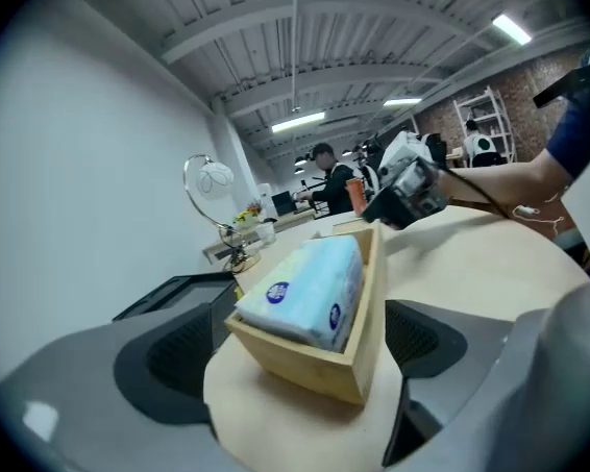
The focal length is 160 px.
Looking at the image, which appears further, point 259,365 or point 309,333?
point 259,365

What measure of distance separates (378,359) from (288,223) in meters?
1.139

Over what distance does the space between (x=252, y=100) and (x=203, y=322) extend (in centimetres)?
329.8

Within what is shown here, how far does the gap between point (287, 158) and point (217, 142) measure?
113.58 inches

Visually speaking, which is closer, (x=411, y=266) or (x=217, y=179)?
(x=411, y=266)

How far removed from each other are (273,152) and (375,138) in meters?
3.968

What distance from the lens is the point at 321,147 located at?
1286 mm

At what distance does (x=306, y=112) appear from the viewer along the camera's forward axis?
329.4 cm

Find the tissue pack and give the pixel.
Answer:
(304, 289)

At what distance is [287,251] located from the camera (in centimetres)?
52.7

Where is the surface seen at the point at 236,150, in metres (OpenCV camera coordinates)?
(-0.909, -1.303, 2.152)

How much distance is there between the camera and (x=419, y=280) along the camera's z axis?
190mm

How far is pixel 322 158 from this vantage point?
51.58 inches

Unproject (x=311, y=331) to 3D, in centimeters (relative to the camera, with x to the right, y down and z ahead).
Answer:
(1.0, 6.1, 9.0)

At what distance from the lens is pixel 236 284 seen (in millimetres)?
251

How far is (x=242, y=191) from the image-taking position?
2280 mm

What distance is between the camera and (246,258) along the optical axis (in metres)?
0.528
